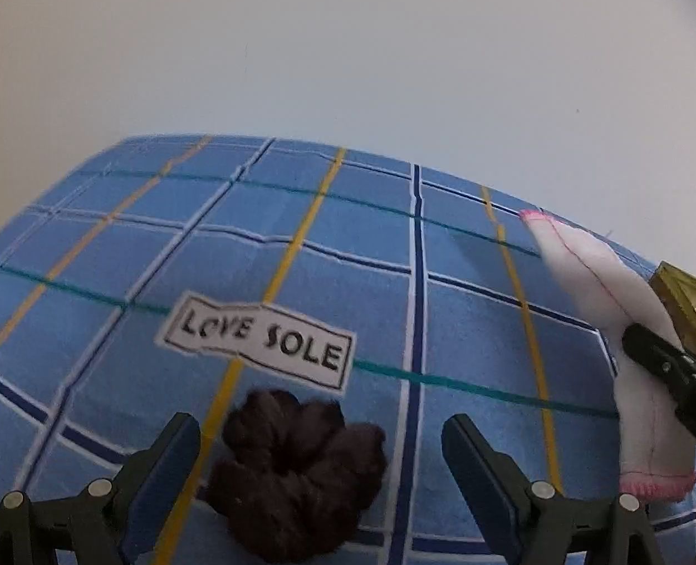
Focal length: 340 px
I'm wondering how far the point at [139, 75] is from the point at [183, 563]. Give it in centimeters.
approximately 48.5 centimeters
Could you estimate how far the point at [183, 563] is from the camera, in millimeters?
approximately 77 millimeters
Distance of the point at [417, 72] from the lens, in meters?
approximately 0.302 meters
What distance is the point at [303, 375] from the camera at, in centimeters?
approximately 14.6 centimeters
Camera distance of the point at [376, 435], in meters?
approximately 0.112 meters
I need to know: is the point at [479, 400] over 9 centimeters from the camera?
yes
